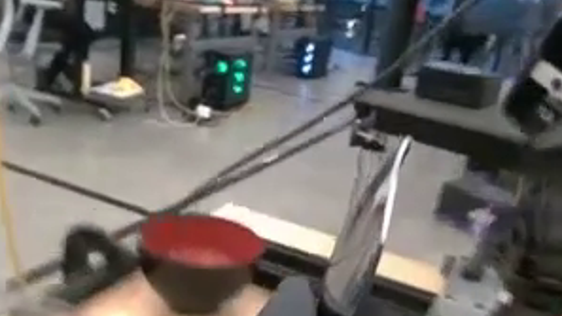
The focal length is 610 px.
i need the depth for the spot at pixel (x=243, y=70)
[meters] -> about 4.97 m
Is the distance from the camera to the spot at pixel (x=19, y=224) greater than the distance to the spot at pixel (x=195, y=122)? Reply YES or NO. -> NO
Could you estimate how far the spot at pixel (x=523, y=298) is from the camera? [meters] -> about 0.54 m
For the spot at pixel (x=248, y=105) and the spot at pixel (x=551, y=209), whose distance to the camera is larger? -> the spot at pixel (x=248, y=105)
I want to know how far the spot at pixel (x=243, y=70) is from the spot at pixel (x=523, y=298). [meters] -> about 4.54 m
